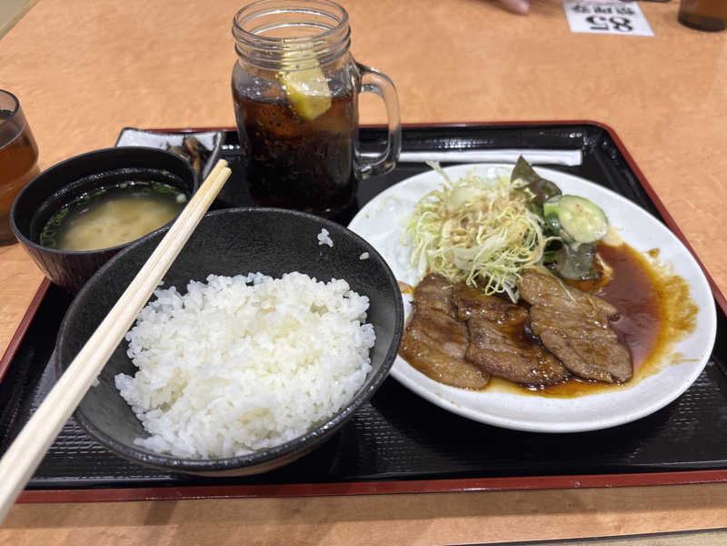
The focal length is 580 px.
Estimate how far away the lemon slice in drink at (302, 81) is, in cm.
35.5
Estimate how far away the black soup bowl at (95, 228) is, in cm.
35.0
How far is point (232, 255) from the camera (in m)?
0.289
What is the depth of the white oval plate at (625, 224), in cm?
32.1
